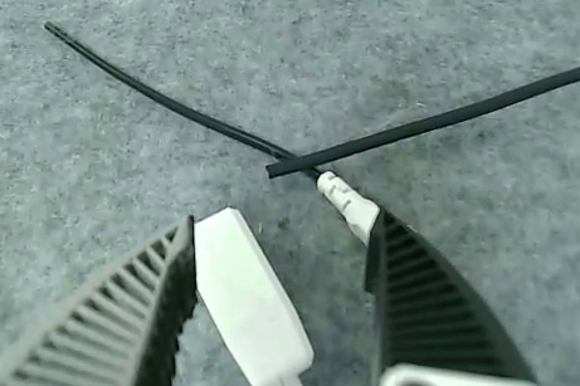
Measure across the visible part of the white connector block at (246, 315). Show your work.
Real size ≈ 2.1 cm
Edge pixels: (219, 331), (286, 294)
Size in the image = √((286 - 219)² + (331 - 294)²) = 77 px
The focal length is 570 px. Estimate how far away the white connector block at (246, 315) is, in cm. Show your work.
Depth = focal length · real size / size in the image = 570 · 2.1 / 77 = 15.5 cm
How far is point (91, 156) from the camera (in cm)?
21.0
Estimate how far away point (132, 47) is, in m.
0.232
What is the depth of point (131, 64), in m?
0.228
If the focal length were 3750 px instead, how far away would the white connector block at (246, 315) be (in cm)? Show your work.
Depth = focal length · real size / size in the image = 3750 · 2.1 / 77 = 102.3 cm
